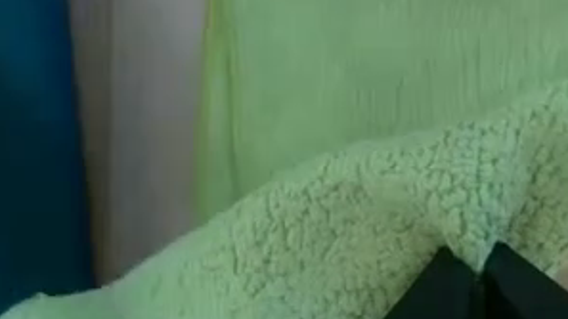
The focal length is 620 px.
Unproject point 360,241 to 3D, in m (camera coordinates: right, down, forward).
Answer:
(0.014, 0.014, 0.108)

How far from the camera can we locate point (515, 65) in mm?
154

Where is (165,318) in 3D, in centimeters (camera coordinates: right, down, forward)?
(-2.1, 2.9, 11.9)

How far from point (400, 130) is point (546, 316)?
102 millimetres

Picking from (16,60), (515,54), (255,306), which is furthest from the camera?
(16,60)

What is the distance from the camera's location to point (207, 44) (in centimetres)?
20.2

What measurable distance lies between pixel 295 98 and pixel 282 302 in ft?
0.28

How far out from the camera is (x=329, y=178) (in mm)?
115

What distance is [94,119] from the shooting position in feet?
0.73

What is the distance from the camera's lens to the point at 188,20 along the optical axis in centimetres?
20.7

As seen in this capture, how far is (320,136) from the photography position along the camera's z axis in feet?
0.59

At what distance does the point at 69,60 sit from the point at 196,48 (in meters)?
0.05

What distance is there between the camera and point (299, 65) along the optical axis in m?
0.18

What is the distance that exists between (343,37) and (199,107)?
5.3 cm

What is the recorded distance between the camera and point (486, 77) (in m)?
0.16

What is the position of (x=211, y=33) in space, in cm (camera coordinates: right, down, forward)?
(-2.1, -3.9, 20.1)

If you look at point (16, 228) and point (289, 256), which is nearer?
point (289, 256)

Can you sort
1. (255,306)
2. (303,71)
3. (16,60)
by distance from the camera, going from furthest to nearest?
(16,60)
(303,71)
(255,306)

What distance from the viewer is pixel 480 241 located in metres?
0.10

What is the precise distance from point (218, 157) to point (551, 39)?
0.10 m

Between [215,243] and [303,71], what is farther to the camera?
[303,71]

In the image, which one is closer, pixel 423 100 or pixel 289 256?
pixel 289 256

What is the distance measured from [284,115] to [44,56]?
0.08m
